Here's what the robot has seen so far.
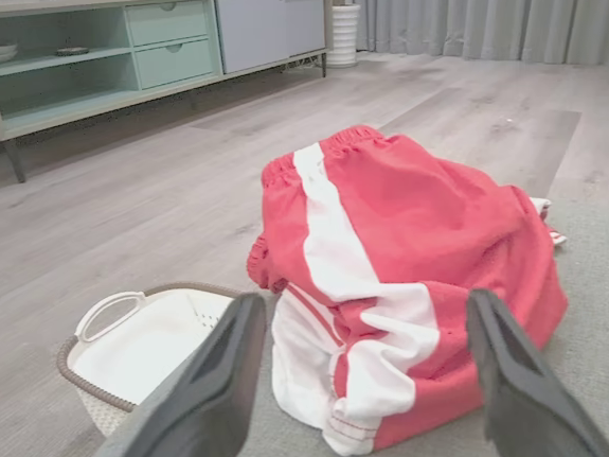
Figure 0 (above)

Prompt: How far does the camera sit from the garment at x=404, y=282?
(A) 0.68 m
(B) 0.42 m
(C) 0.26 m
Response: C

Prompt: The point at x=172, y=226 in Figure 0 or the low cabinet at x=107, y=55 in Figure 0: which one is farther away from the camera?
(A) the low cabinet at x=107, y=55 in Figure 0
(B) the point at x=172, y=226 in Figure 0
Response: A

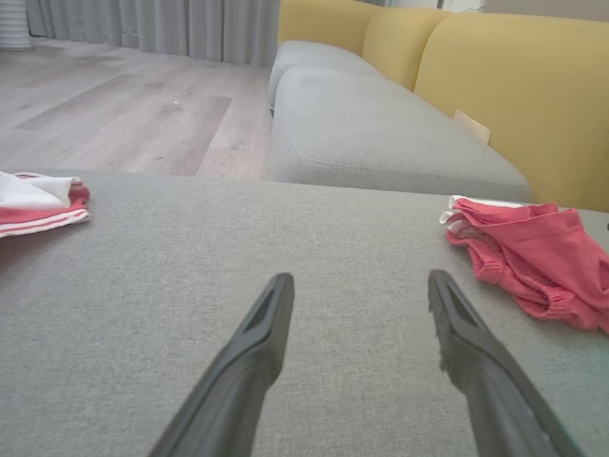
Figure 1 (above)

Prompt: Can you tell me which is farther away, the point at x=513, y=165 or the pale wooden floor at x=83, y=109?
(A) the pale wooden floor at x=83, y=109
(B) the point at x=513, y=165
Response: A

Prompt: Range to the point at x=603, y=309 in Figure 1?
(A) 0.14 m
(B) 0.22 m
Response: B

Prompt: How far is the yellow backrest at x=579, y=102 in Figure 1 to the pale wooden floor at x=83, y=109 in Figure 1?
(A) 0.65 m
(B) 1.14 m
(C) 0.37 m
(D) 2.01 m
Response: D

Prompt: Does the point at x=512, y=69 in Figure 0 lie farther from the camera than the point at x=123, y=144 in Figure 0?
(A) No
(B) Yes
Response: B

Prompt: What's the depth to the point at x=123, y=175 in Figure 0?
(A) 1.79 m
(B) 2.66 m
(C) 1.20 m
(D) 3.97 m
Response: A

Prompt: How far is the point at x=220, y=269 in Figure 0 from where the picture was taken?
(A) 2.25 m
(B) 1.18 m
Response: B

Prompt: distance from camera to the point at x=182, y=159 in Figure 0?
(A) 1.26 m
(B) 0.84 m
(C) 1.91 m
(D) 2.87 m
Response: C

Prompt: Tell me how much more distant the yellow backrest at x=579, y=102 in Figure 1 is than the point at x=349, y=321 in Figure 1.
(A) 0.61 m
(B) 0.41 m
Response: B

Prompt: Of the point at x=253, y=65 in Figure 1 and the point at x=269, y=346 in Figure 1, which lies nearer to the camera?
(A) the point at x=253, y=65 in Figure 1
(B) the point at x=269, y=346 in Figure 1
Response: B

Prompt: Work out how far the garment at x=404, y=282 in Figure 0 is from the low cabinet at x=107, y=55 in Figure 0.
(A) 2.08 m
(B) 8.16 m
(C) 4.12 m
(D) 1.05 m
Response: A

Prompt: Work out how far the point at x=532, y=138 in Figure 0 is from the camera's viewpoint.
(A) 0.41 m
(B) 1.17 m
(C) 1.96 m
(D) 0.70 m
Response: C

